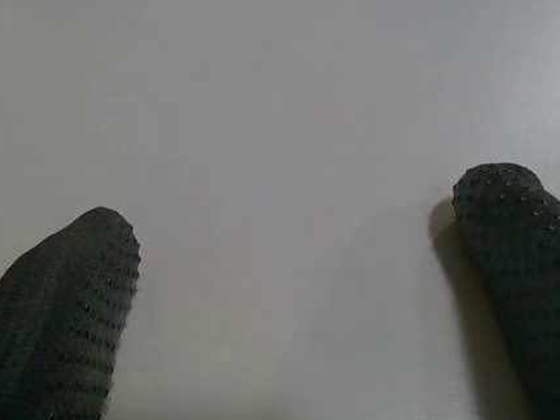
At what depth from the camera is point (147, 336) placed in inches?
3.74

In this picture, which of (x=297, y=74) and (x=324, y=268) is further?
(x=297, y=74)

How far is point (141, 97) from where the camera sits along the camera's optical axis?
0.133 m

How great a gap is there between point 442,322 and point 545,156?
0.145ft

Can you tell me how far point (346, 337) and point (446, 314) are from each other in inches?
0.71

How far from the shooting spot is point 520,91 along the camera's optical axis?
0.120m

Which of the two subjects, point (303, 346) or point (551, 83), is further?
point (551, 83)

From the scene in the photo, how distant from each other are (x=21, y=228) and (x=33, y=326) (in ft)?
0.184

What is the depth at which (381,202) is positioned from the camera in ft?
0.354

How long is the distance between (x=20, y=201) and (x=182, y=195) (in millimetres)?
38

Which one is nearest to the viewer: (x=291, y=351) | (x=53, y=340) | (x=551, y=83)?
(x=53, y=340)

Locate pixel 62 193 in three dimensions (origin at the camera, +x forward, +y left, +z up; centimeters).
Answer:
(11.6, 4.9, 0.4)

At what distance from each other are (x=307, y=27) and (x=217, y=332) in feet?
0.288

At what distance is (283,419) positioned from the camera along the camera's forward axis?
0.286 ft

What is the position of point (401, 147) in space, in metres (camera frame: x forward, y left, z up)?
(0.114, -0.026, 0.014)

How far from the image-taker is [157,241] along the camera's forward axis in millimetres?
107

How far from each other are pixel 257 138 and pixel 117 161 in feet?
0.109

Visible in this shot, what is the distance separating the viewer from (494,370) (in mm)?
88

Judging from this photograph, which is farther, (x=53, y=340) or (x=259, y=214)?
(x=259, y=214)

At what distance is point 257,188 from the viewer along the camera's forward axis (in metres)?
0.111

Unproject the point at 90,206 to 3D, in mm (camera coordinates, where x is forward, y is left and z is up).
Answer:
(113, 42, 1)

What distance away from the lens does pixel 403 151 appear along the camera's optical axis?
11.4 cm

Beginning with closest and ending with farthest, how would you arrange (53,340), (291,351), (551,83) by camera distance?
(53,340) → (291,351) → (551,83)
